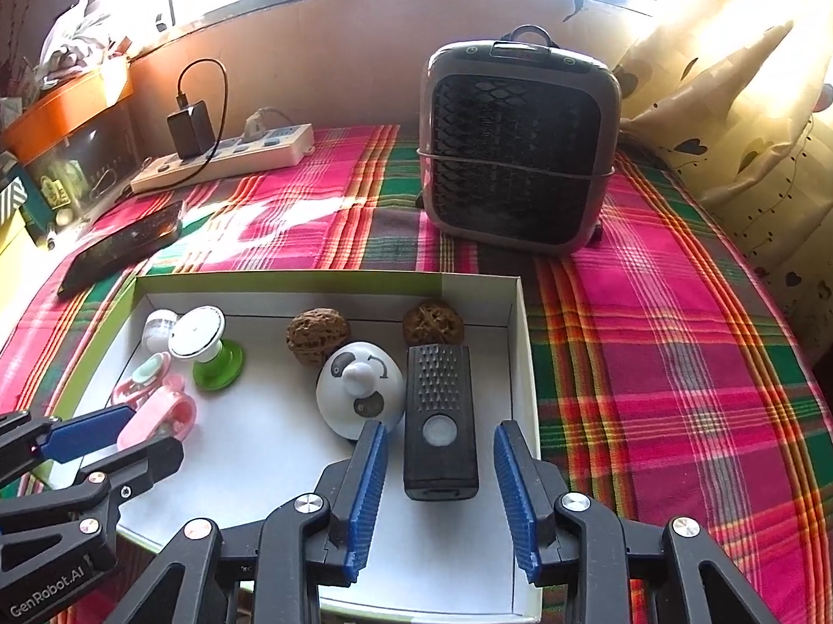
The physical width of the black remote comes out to 0.026 metres.
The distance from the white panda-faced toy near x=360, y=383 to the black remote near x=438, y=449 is 0.043 metres.
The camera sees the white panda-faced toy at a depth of 0.152 metres.
